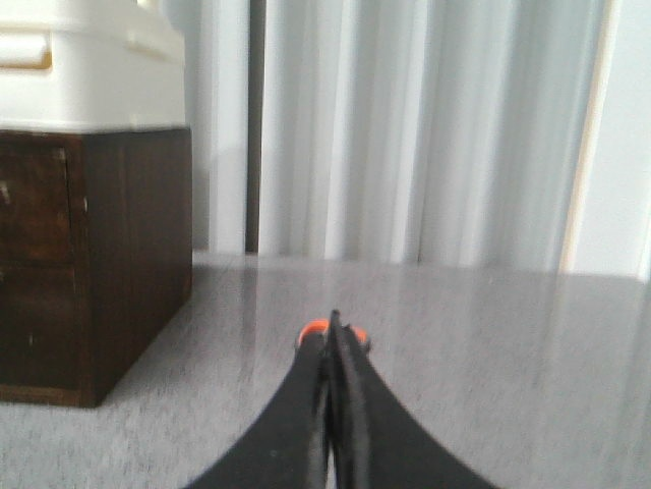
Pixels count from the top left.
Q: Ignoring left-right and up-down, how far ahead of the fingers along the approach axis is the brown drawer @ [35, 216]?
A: about 24.1 cm
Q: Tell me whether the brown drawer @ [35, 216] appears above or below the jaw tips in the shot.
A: above
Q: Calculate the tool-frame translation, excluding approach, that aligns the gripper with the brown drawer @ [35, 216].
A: left by 20.9 cm, down by 4.4 cm
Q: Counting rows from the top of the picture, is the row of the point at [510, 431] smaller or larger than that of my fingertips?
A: larger
